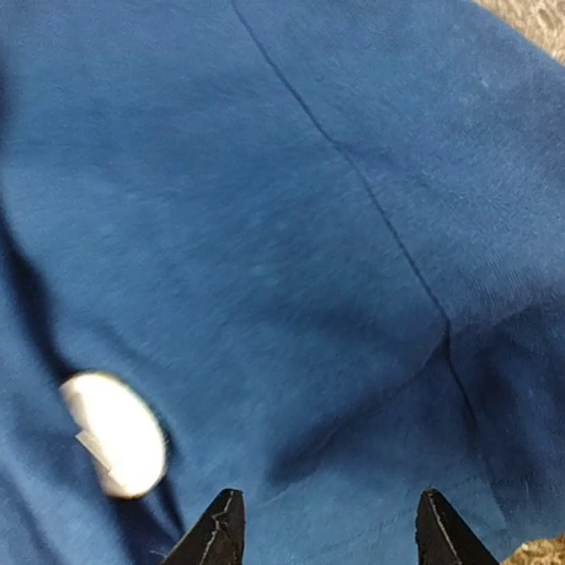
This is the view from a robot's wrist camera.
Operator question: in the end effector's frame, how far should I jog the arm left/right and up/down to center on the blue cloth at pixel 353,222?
right: 5 mm, up: 61 mm
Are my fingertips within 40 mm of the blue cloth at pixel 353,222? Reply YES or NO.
NO
